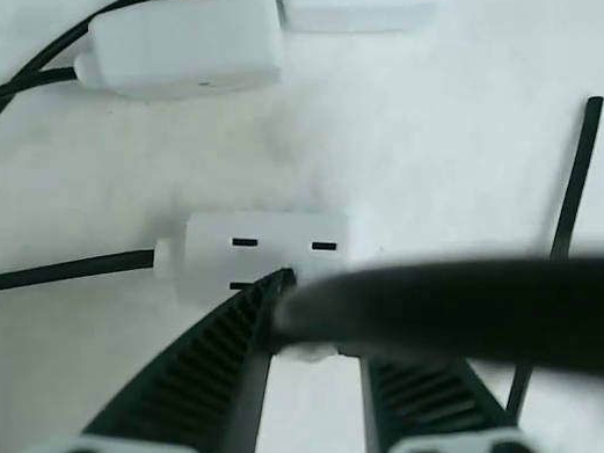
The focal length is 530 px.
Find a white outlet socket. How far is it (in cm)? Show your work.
Position in the image: (262, 254)
Endpoints: (154, 259), (346, 259)
Apparent size = 346 - 154 = 192 px
True size ≈ 5.7 cm
Distance from the camera = focal length · true size / apparent size = 530 · 5.7 / 192 = 15.7 cm
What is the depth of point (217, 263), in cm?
15.3
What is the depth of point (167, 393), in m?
0.090
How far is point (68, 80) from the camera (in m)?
0.164
